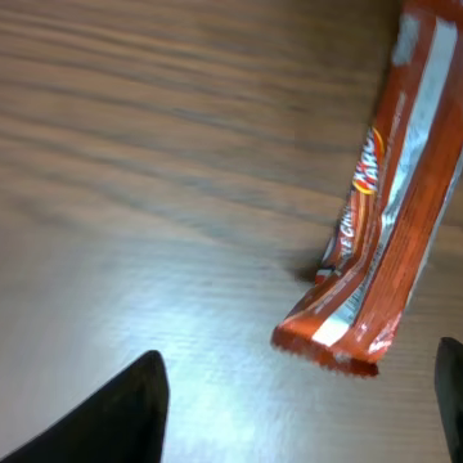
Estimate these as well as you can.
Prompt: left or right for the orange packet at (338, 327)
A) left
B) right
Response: B

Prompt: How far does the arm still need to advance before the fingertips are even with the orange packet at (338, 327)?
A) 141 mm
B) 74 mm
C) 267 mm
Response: B

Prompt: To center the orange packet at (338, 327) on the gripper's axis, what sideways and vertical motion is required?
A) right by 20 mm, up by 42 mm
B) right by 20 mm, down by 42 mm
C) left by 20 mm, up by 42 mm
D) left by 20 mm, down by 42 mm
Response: B

